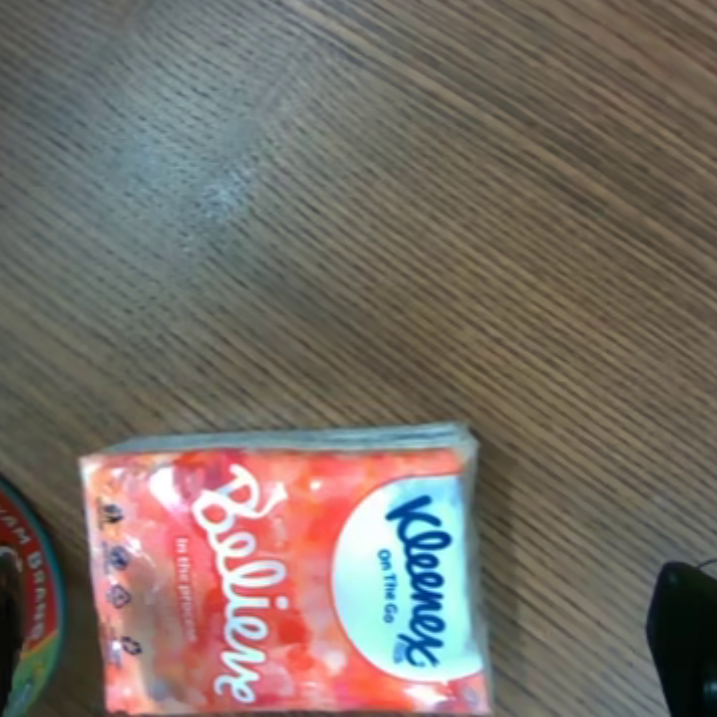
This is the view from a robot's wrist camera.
The lateral offset of the packet at 284,543 from the gripper fingertips is 9 millimetres left.
In camera coordinates, the packet at 284,543 has a depth of 112 millimetres.
